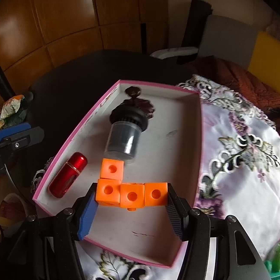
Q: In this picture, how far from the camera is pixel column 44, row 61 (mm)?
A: Roughly 544mm.
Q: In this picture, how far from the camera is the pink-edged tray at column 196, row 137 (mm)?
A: Roughly 190mm.
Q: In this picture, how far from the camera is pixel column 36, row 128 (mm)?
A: Roughly 110mm.
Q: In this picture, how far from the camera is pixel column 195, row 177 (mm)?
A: Roughly 144mm.
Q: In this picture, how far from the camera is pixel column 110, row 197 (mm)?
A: Roughly 94mm.
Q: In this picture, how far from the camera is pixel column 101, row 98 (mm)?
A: Roughly 245mm.
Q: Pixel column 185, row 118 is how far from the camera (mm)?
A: Roughly 236mm.
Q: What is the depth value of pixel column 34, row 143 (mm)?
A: Roughly 111mm.
